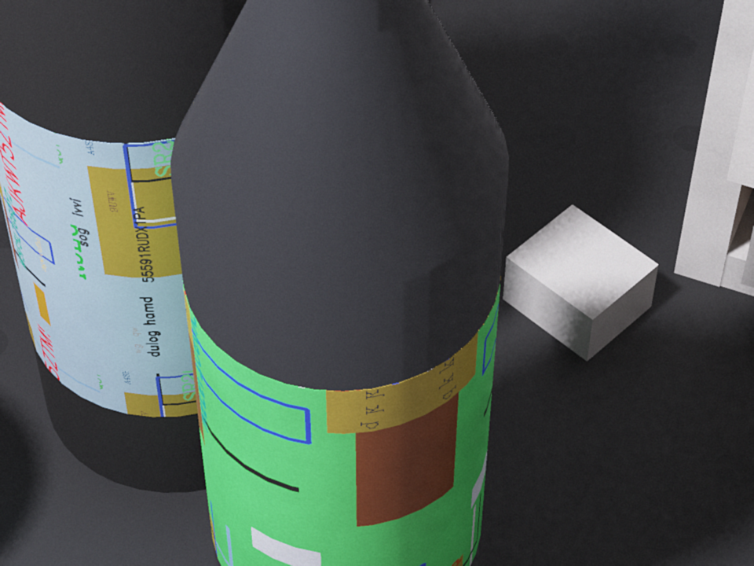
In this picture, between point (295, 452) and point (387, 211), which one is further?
point (295, 452)

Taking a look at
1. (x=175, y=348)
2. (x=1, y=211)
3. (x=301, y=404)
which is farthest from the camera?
(x=1, y=211)

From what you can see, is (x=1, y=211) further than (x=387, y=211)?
Yes

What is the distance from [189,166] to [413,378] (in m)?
0.071

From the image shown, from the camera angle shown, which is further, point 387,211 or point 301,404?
point 301,404

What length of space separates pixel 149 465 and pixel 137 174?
130mm

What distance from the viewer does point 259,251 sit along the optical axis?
41.1 cm

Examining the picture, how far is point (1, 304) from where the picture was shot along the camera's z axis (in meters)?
0.648

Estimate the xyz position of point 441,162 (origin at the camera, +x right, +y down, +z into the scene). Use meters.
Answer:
(0.014, -0.025, 0.408)

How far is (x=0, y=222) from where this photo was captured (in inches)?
26.45

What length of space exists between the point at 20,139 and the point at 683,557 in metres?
0.237

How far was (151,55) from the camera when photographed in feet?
1.509

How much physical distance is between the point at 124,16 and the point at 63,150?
0.170ft

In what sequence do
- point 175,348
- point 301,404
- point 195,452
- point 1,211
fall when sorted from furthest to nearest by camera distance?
1. point 1,211
2. point 195,452
3. point 175,348
4. point 301,404

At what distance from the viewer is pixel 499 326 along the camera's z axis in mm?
643

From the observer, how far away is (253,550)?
1.658 ft

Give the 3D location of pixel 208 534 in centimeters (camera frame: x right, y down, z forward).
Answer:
(-5.1, 7.7, 59.0)

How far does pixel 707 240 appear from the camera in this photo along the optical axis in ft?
2.099

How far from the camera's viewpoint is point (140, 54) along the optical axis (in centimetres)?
45.9

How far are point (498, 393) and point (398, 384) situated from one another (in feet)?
0.617

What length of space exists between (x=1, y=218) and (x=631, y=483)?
236 mm

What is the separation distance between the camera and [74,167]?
491mm

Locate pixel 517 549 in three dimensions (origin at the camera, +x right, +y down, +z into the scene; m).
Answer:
(0.043, 0.081, 0.587)
